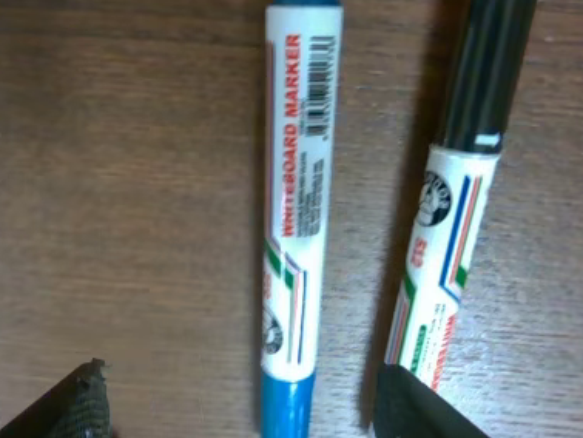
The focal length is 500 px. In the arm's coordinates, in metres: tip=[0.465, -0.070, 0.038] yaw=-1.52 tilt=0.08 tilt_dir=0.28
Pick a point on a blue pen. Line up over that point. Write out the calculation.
Blue pen: at (304, 14)
Where the gripper would land: (247, 271)
Gap right in the image: about 0.011 m
Gap up in the image: about 0.067 m
Image right, in the arm's axes = (cos(yaw), sin(yaw)) = (cos(-1.52), sin(-1.52)) = (0.051, -0.999)
Image up, in the arm's axes = (-sin(yaw), cos(yaw)) = (0.999, 0.051)
Move = gap right * image right + gap up * image up = 0.011 * (0.051, -0.999) + 0.067 * (0.999, 0.051) = (0.067, -0.008) m
Goal = tip + move = (0.465, -0.070) + (0.067, -0.008) = (0.532, -0.078) m
Length of the move = sqrt(0.067^2 + (-0.008)^2) = 0.067 m
Already lined up (within 0.02 m)? 0.067 >= 0.02, so no
